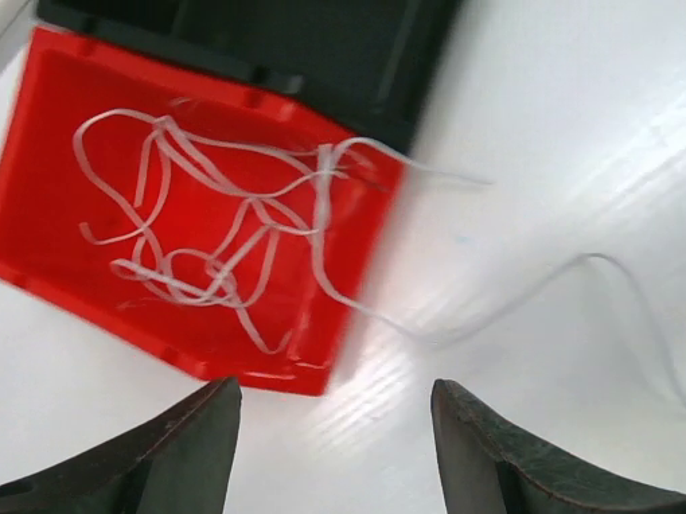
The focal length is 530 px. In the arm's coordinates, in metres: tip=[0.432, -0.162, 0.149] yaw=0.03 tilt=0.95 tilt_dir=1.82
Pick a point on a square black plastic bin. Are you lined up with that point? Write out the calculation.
Square black plastic bin: at (355, 59)
Spot straight below the gripper: (419, 367)
Offset right in the image ~ -0.029 m
Offset up in the image ~ 0.163 m
Image right, in the arm's axes = (cos(yaw), sin(yaw)) = (cos(0.03), sin(0.03)) = (1.000, 0.030)
Image up, in the arm's axes = (-sin(yaw), cos(yaw)) = (-0.030, 1.000)
Move = offset right * image right + offset up * image up = -0.029 * (1.000, 0.030) + 0.163 * (-0.030, 1.000) = (-0.034, 0.162) m
Target = tip + move = (0.432, -0.162) + (-0.034, 0.162) = (0.398, 0.000) m
Length of the move = sqrt((-0.034)**2 + 0.162**2) = 0.166 m
Lined up (within 0.02 m)? 0.166 >= 0.02, so no
